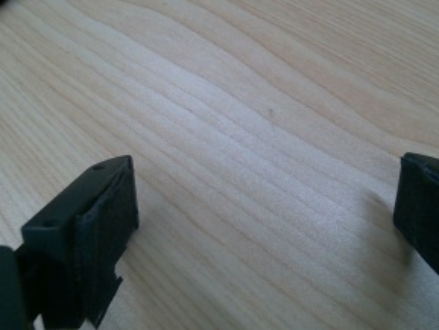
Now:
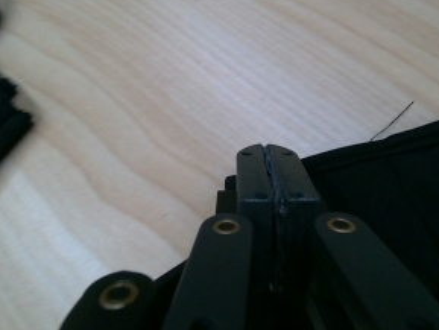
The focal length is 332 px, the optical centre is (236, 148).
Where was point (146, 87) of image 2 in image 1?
out of view
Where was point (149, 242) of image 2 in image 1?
[154, 18]
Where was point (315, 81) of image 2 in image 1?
out of view
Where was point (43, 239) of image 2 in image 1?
[66, 22]
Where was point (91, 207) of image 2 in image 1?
[105, 3]
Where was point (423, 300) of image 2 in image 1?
on the gripper
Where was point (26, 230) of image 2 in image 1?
[51, 18]
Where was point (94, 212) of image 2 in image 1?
[108, 5]
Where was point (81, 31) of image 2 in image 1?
out of view
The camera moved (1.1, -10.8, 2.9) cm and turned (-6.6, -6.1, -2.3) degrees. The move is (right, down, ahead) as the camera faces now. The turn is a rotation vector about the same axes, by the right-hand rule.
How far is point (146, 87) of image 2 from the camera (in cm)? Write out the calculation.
Same point in image 1: out of view, so can't triangulate
Depth by eye: about 13.8 cm
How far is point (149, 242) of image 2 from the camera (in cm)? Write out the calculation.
Same point in image 1: (154, 18)
Lens distortion: small
Without the rotation = (154, 18) rotated by (6.6, 6.1, 2.3) degrees = (194, -28)
Disparity in y = -28 - 242 = -270 px
Pixels from centre = -28 - 148 = -176 px
Depth = (focal length * move down - pixels from centre * move ahead) / disparity = (332 * (-10.8) - (-176) * 2.9) / (-270) = (-3585.6 - (-510.4)) / (-270) = -3075.2 / (-270) = 11.4 cm
